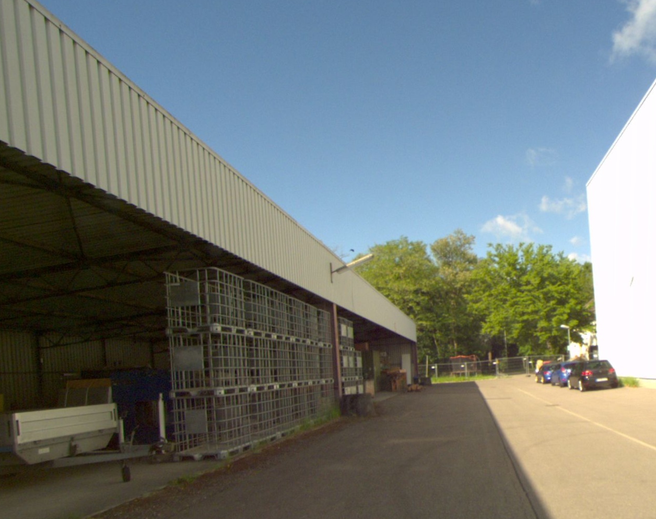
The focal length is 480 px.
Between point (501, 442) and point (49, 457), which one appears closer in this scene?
point (49, 457)

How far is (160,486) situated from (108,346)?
22359 mm

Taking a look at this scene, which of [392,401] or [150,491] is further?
[392,401]

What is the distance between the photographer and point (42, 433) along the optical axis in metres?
7.45

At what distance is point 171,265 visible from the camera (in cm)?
1440

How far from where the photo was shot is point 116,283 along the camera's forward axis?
17.8 m

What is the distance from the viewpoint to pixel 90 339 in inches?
1069

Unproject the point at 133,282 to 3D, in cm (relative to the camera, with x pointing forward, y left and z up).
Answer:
(1801, 603, -93)

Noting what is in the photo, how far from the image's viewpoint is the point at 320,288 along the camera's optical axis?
15.4m

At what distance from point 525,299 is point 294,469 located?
45281 mm

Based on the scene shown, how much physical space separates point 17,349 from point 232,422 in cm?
1752

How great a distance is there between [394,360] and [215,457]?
34.4 m

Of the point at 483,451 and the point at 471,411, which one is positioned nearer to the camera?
the point at 483,451

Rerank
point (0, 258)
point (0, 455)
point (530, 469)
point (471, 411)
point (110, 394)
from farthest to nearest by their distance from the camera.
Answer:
point (471, 411) → point (0, 258) → point (110, 394) → point (0, 455) → point (530, 469)

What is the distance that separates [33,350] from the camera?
24100mm

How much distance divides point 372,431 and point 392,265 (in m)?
45.9

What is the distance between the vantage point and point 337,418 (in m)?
14.8

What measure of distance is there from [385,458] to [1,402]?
15.3m

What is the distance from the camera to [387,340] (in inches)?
1671

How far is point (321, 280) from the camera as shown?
1559 centimetres

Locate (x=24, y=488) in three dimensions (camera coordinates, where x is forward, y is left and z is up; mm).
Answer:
(8454, 4730, -3730)

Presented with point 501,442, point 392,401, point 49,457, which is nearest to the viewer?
point 49,457

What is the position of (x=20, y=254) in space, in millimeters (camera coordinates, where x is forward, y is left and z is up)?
(14340, 7204, -110)
